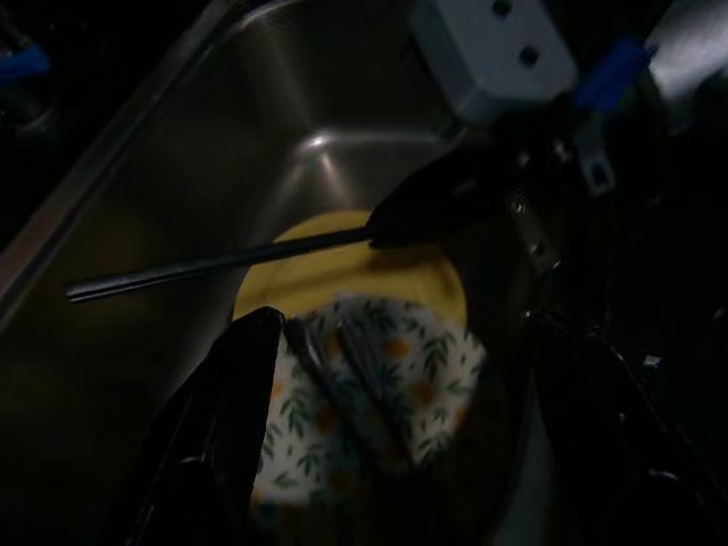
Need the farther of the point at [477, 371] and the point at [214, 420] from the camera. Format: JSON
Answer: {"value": "point at [477, 371]"}
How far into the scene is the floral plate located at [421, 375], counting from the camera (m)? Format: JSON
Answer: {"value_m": 0.30}
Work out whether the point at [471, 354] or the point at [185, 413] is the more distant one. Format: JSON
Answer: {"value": "point at [471, 354]"}
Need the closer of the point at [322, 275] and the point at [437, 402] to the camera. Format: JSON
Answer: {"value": "point at [437, 402]"}
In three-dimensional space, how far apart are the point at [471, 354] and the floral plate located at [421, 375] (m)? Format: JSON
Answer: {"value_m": 0.04}
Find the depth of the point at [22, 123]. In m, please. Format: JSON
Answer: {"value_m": 0.40}
